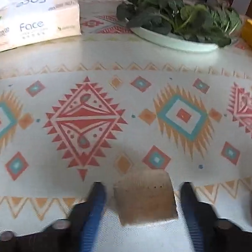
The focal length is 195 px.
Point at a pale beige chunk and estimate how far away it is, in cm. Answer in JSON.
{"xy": [145, 197], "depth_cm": 10.4}
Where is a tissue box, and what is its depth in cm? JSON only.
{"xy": [33, 24], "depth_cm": 19.9}
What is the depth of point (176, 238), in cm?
11.9
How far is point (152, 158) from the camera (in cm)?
15.3
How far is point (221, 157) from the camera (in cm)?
16.2
